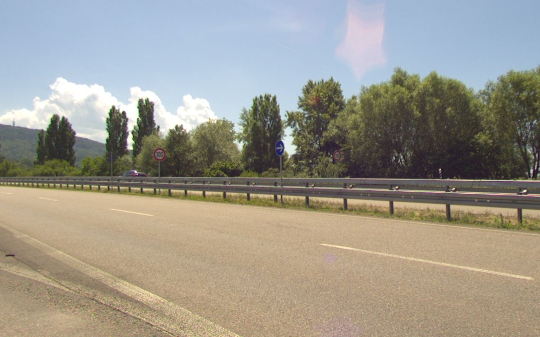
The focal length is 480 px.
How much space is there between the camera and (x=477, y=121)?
128 ft

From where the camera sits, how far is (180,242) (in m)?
9.68

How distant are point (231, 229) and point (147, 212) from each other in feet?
21.8

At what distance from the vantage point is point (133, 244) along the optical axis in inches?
379

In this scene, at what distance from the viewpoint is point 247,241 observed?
9530mm

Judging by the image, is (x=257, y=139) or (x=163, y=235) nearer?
(x=163, y=235)

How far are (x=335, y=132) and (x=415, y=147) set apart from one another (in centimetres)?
896

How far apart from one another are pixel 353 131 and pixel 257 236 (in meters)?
31.2

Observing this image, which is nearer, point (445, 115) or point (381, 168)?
point (445, 115)

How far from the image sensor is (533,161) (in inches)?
1538

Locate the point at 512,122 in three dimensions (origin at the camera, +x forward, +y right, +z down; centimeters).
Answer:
(3447, 1807, -334)

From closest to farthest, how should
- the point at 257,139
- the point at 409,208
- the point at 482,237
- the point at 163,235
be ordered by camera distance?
the point at 482,237, the point at 163,235, the point at 409,208, the point at 257,139

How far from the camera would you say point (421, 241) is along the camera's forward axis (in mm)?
8715

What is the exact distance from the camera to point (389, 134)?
3633 cm

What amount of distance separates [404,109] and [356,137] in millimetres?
5128

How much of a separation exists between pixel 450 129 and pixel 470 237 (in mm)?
30973

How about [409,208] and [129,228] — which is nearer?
[129,228]

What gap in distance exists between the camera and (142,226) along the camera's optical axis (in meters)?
12.9

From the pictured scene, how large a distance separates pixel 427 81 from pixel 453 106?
2.85 meters

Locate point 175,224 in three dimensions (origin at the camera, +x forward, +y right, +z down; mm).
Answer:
(13044, -2471, 1437)

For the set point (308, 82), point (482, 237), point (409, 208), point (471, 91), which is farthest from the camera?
point (308, 82)

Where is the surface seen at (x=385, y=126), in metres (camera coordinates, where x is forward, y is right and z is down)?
(38.95, 9.55, -3.33)

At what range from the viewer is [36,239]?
11062 mm
